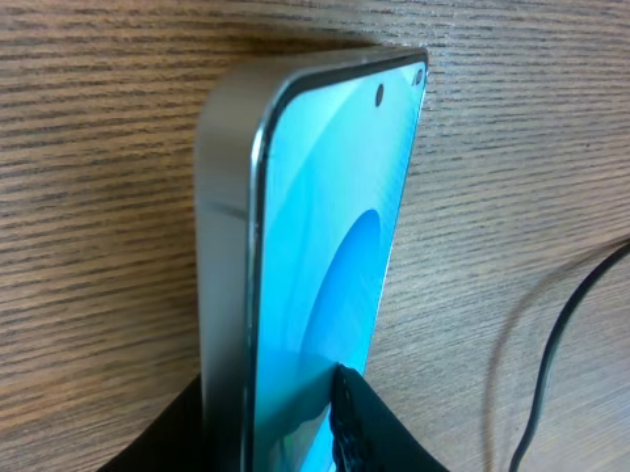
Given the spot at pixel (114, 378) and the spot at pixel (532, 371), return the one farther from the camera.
The spot at pixel (532, 371)
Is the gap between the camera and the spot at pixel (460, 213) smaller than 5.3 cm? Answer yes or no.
No
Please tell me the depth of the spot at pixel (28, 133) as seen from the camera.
7.0 cm
